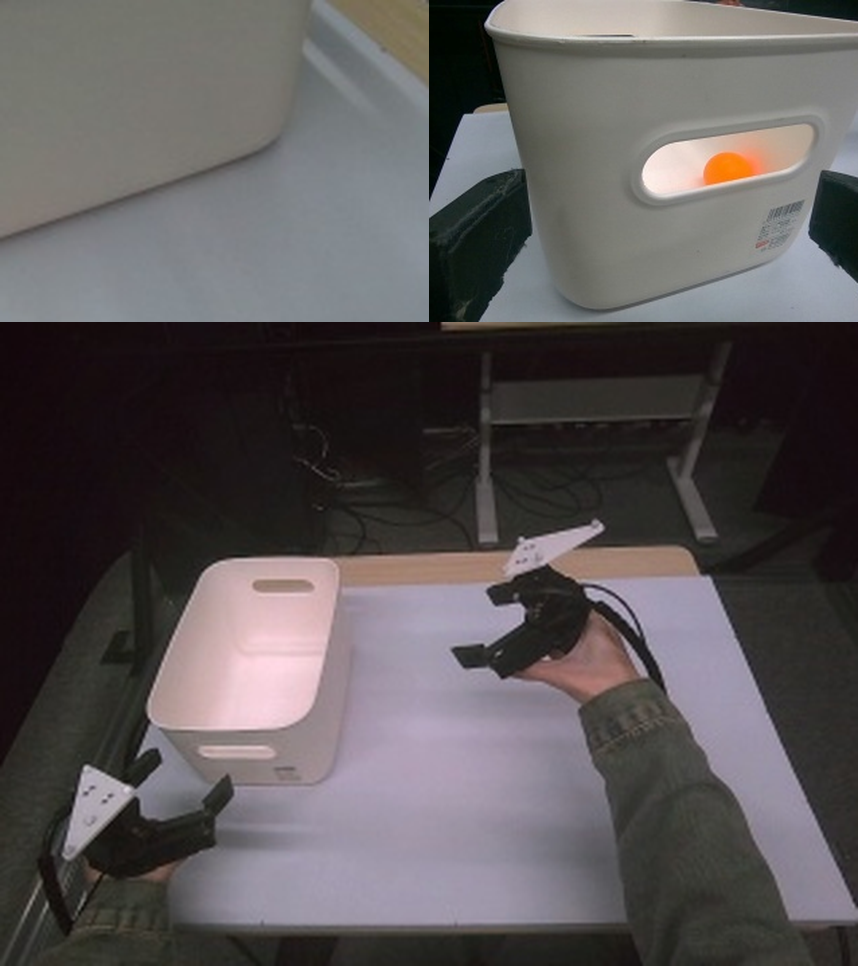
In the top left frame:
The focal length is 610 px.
lens-to-bin at pixel x=40, y=130 distance: 27.0 cm
depth reading for point x=301, y=178: 36.4 cm
point x=338, y=37 observed depth: 46.5 cm
point x=220, y=315 depth estimate: 29.7 cm
point x=334, y=107 distance to camera: 41.0 cm
point x=29, y=262 depth: 31.2 cm
